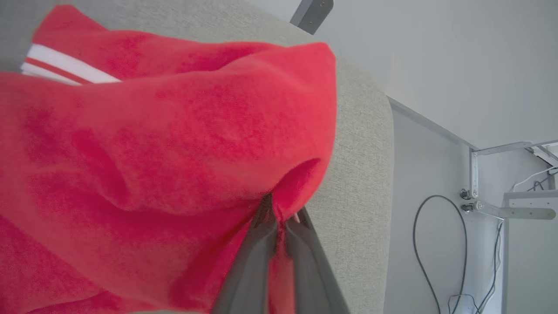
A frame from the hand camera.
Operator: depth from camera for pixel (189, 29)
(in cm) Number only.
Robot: 20.3
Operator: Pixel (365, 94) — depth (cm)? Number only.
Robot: 28.4
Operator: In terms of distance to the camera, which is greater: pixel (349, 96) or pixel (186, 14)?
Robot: pixel (349, 96)
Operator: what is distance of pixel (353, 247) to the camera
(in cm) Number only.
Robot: 22.9
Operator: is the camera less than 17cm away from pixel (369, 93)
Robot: Nope.
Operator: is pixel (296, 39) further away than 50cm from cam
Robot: Nope.
